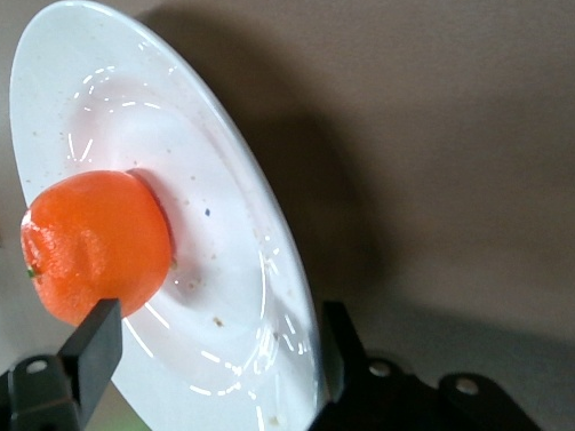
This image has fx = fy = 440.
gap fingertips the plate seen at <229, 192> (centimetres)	5
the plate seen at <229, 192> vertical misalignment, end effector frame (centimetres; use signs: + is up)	4
